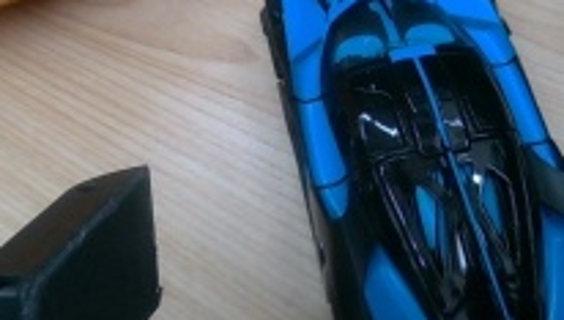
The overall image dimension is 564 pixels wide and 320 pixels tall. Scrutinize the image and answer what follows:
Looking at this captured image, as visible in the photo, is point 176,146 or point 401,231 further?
point 176,146

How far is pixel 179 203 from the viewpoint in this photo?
170 mm

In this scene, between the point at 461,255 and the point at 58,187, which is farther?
the point at 58,187

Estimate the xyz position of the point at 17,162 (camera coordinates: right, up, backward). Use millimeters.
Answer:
(-78, -1, -182)

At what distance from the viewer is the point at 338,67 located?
157mm

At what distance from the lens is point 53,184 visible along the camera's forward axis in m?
0.177

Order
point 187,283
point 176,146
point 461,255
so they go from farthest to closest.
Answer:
point 176,146 → point 187,283 → point 461,255

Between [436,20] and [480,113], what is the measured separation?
0.111ft

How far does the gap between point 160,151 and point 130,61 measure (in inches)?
1.44

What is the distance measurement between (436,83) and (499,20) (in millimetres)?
36

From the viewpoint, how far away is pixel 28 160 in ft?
0.596

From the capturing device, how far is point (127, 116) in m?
0.186

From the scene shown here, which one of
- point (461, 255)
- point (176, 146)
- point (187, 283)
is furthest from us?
point (176, 146)

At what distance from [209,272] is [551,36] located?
0.431ft

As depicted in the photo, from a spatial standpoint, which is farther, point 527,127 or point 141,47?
point 141,47

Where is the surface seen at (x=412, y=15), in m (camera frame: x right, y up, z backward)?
(0.037, 0.040, -0.165)

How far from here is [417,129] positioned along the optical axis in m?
0.142

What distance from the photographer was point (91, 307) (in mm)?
75

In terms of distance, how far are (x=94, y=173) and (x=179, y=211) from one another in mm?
29

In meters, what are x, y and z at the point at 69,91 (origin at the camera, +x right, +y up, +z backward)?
(-0.066, 0.021, -0.193)

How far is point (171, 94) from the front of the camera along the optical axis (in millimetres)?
189

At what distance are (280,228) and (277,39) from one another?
53 millimetres

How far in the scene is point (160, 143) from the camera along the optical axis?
0.181m
